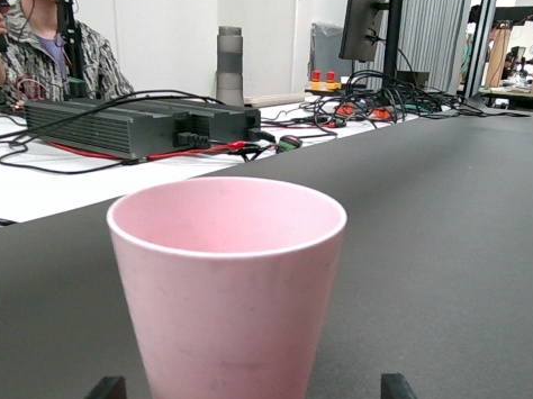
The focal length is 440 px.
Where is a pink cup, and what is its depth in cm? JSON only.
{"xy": [225, 302], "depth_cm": 11.5}
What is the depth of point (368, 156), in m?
0.653
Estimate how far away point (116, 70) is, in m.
1.612
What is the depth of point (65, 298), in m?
0.241
